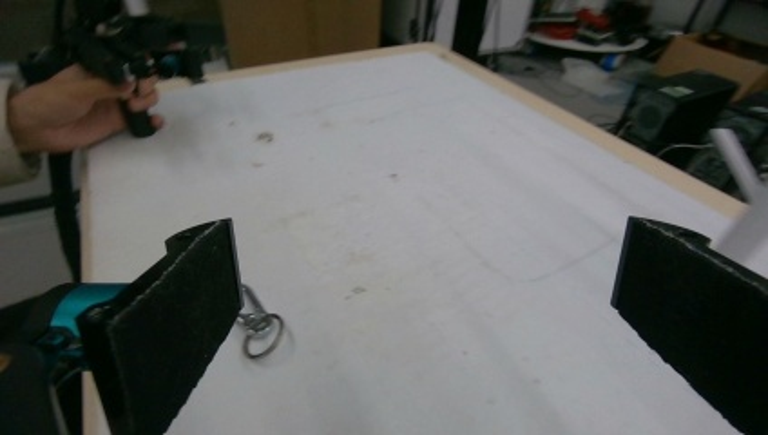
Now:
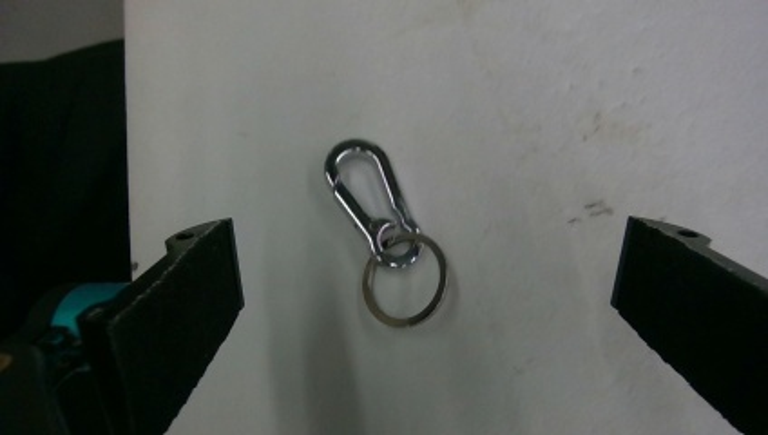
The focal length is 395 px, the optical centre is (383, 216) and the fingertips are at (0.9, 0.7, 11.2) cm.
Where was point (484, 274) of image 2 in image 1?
[307, 330]
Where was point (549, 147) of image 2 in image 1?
[331, 270]
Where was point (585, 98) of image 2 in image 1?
[346, 248]
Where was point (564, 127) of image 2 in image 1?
[337, 261]
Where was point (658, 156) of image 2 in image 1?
[382, 264]
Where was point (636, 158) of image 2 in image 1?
[372, 266]
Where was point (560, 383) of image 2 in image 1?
[352, 368]
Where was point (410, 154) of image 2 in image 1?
[262, 286]
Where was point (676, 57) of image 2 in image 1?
[384, 225]
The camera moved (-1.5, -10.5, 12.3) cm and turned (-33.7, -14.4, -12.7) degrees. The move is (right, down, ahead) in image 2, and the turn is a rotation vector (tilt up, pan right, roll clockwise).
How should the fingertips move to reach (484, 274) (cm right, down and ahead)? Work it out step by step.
In image 1: (307, 330)
Lens distortion: small
Corrected for the turn = (307, 330) rotated by (33.7, 14.4, 12.7) degrees = (412, 83)
Disparity in y = 83 − 274 = -191 px
Pixels from centre = 83 − 216 = -133 px
Depth = (focal length × move down − pixels from centre × move ahead) ÷ disparity = (395 × (-10.5) − (-133) × 12.3) ÷ (-191) = (-4147.5 − (-1635.9)) ÷ (-191) = -2511.6 ÷ (-191) = 13.1 cm
Right of the camera = (x − centre x) × depth ÷ focal length = (484 − 383) × 13.1 ÷ 395 = 3.3 cm
Down from the camera = (y − centre y) × depth ÷ focal length = (274 − 216) × 13.1 ÷ 395 = 1.9 cm
Offset = (right, down, depth) − fingertips = (3.3, 1.9, 13.1) − (0.9, 0.7, 11.2) = (2.4, 1.2, 1.9) cm
Would the fingertips close on that exact spot? maybe
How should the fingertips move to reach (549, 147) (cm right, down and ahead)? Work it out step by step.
In image 1: (331, 270)
Lens distortion: small
Corrected for the turn = (331, 270) rotated by (33.7, 14.4, 12.7) degrees = (450, 22)
Disparity in y = 22 − 147 = -125 px
Pixels from centre = 22 − 216 = -194 px
Depth = (focal length × move down − pixels from centre × move ahead) ÷ disparity = (395 × (-10.5) − (-194) × 12.3) ÷ (-125) = (-4147.5 − (-2386.2)) ÷ (-125) = -1761.3 ÷ (-125) = 14.1 cm
Right of the camera = (x − centre x) × depth ÷ focal length = (549 − 383) × 14.1 ÷ 395 = 5.9 cm
Down from the camera = (y − centre y) × depth ÷ focal length = (147 − 216) × 14.1 ÷ 395 = -2.5 cm
Offset = (right, down, depth) − fingertips = (5.9, -2.5, 14.1) − (0.9, 0.7, 11.2) = (5.0, -3.2, 2.9) cm
Would the fingertips close on that exact spot? no
